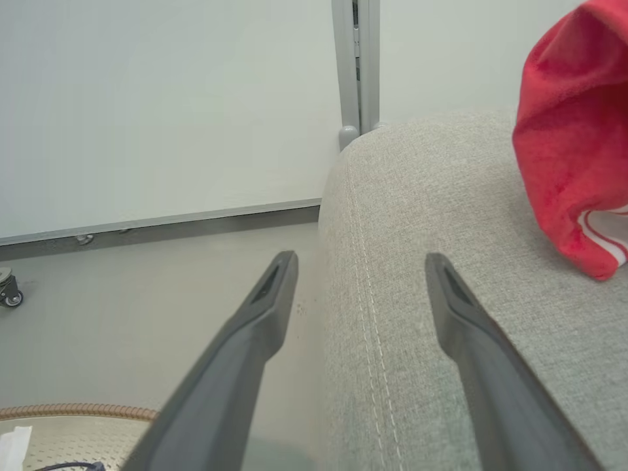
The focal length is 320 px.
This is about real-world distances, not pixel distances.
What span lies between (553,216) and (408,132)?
0.199 metres

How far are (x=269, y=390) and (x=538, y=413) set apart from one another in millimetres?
491

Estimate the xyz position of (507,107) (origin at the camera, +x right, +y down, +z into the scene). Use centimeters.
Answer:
(20.3, -13.5, 31.5)

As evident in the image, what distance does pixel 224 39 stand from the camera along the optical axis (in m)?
0.535

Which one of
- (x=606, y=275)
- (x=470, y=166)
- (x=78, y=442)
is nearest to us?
(x=606, y=275)

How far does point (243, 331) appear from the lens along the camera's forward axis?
0.080 metres

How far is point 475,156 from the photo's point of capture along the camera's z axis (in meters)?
0.242

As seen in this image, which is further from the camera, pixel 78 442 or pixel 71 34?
pixel 71 34

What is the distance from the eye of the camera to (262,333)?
0.277 ft

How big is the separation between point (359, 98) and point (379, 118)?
54 millimetres

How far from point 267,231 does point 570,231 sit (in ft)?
2.254

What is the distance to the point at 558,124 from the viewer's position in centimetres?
12.9

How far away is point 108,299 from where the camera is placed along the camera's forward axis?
69.0 cm

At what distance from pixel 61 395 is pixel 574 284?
708 millimetres

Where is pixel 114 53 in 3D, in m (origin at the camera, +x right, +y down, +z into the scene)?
(-0.325, -0.298, 0.544)

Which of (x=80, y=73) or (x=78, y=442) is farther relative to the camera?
(x=80, y=73)

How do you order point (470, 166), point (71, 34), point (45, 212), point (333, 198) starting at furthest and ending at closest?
1. point (45, 212)
2. point (71, 34)
3. point (333, 198)
4. point (470, 166)

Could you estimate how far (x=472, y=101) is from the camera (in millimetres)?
594

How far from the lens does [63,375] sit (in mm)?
571

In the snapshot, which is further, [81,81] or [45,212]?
[45,212]

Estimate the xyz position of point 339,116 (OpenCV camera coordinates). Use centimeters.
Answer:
(5.0, -22.9, 61.7)

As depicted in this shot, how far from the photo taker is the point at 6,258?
2.761 feet

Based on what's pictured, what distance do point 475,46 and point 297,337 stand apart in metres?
0.599
